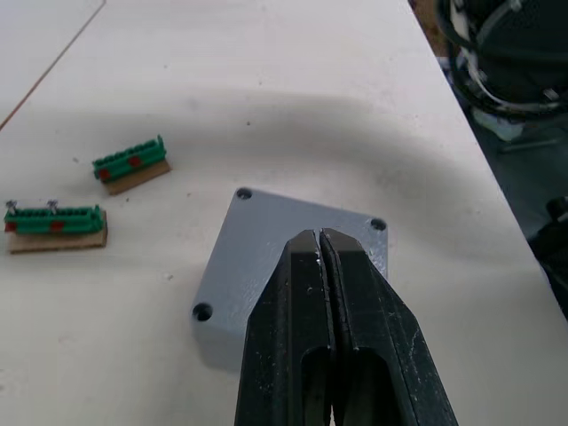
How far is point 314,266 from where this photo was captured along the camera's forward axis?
0.235ft

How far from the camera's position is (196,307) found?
0.478 feet

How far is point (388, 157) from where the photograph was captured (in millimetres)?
289

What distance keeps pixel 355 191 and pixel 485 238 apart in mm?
99

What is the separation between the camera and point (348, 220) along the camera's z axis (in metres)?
0.16

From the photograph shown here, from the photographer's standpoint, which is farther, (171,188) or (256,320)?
(171,188)

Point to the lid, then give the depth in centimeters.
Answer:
(257, 253), 15.6 centimeters

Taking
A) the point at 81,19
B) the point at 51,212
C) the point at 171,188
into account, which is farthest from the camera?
the point at 81,19

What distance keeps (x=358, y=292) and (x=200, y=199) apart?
0.613 ft

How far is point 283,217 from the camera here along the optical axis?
16.2cm

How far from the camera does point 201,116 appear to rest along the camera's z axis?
0.29 meters

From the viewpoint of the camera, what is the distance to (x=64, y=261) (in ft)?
0.65

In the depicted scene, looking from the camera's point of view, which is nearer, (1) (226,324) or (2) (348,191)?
(1) (226,324)

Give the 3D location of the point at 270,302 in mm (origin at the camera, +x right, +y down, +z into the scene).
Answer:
(-3, 17, 67)

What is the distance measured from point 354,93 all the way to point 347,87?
1.3 cm

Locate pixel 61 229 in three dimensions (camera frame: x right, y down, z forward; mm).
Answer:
(-125, 10, 194)

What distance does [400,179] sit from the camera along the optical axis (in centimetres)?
27.3

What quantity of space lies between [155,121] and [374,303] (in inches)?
10.41
